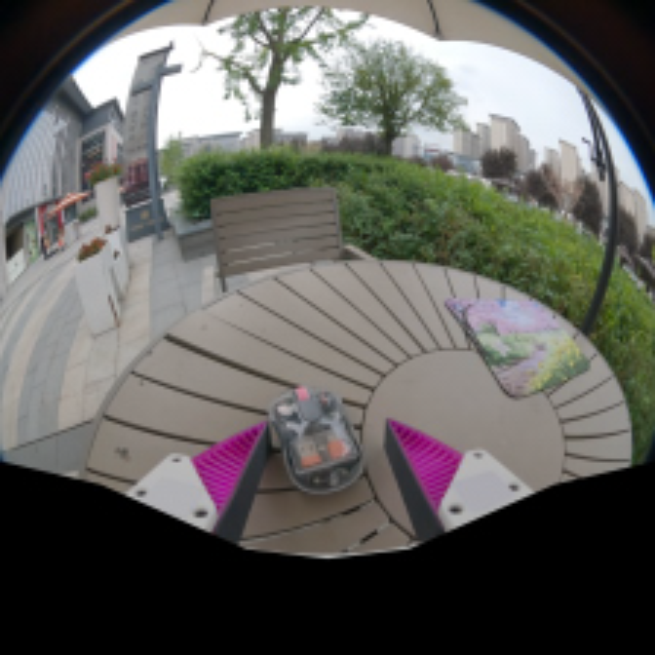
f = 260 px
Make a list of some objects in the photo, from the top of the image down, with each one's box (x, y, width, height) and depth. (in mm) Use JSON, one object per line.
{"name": "green tree", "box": [161, 135, 23, 49], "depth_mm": 3223}
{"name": "green tree", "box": [480, 149, 38, 29], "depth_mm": 3812}
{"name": "green tree", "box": [433, 155, 20, 18], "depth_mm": 4863}
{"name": "brown slatted chair", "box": [211, 187, 157, 105], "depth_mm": 884}
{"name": "white planter", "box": [105, 231, 24, 67], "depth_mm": 1952}
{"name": "floral mouse pad", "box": [444, 298, 147, 100], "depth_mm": 303}

